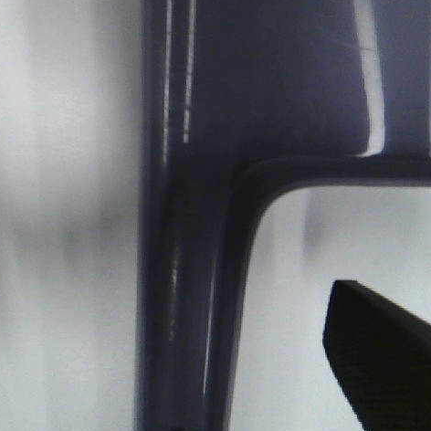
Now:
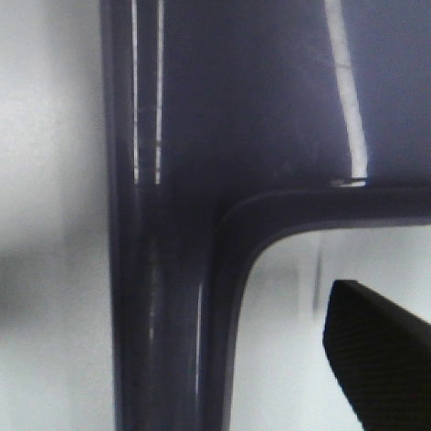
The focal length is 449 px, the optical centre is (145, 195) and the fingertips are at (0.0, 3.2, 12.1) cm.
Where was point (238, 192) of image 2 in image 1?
[254, 155]
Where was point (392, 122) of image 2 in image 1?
[395, 98]
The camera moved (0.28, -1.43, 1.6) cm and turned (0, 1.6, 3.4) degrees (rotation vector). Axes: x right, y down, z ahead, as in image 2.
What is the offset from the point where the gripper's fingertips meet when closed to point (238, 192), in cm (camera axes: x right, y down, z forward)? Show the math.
Match in image 1: (254, 155)
Lens distortion: small
With the camera's turn undone = (254, 155) rotated by (0, -1.6, -3.4) degrees = (238, 149)
Disparity in y = 149 - 192 = -43 px
Pixels from centre = 149 - 195 = -46 px
Depth = (focal length * move down - pixels from centre * move ahead) / disparity = (449 * (-1.43) - (-46) * 1.6) / (-43) = (-642.07 - (-73.6)) / (-43) = -568.47 / (-43) = 13.2 cm
Right of the camera = (x - centre x) * depth / focal length = (238 - 145) * 13.2 / 449 = 2.7 cm
Down from the camera = (y - centre y) * depth / focal length = (192 - 195) * 13.2 / 449 = -0.1 cm
From the fingertips = (right, down, depth) - fingertips = (2.7, -0.1, 13.2) - (0.0, 3.2, 12.1) = (2.7, -3.3, 1.1) cm
Would closing now pinch that exact spot? no
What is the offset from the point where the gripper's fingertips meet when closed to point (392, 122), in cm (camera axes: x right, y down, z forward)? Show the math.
Match in image 1: (395, 98)
Lens distortion: small
With the camera's turn undone = (395, 98) rotated by (0, -1.6, -3.4) degrees = (373, 85)
Disparity in y = 85 - 122 = -37 px
Pixels from centre = 85 - 195 = -110 px
Depth = (focal length * move down - pixels from centre * move ahead) / disparity = (449 * (-1.43) - (-110) * 1.6) / (-37) = (-642.07 - (-176)) / (-37) = -466.07 / (-37) = 12.6 cm
Right of the camera = (x - centre x) * depth / focal length = (392 - 145) * 12.6 / 449 = 6.9 cm
Down from the camera = (y - centre y) * depth / focal length = (122 - 195) * 12.6 / 449 = -2.0 cm
From the fingertips = (right, down, depth) - fingertips = (6.9, -2.0, 12.6) - (0.0, 3.2, 12.1) = (6.9, -5.2, 0.5) cm
Would closing now pinch that exact spot? no
